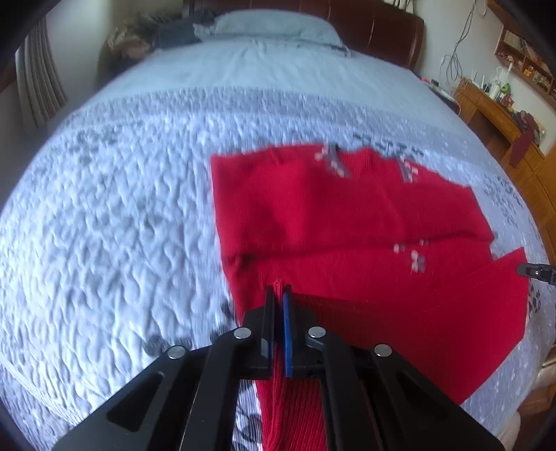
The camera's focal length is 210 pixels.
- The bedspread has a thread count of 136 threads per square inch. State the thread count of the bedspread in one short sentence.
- The bedspread has a thread count of 136 threads per square inch.
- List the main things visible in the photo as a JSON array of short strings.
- ["red garment", "bed", "light patterned bedspread", "dark headboard", "pillow", "curtain", "wooden furniture", "hanging cable", "gripper"]
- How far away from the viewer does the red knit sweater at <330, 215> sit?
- ~235 mm.
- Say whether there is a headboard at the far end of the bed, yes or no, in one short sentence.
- Yes, there is a dark headboard at the far end of the bed.
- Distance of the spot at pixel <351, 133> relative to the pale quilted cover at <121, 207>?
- ~424 mm.
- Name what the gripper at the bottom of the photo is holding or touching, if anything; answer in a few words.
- part of the red garment
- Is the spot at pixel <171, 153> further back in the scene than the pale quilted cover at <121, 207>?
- Yep.
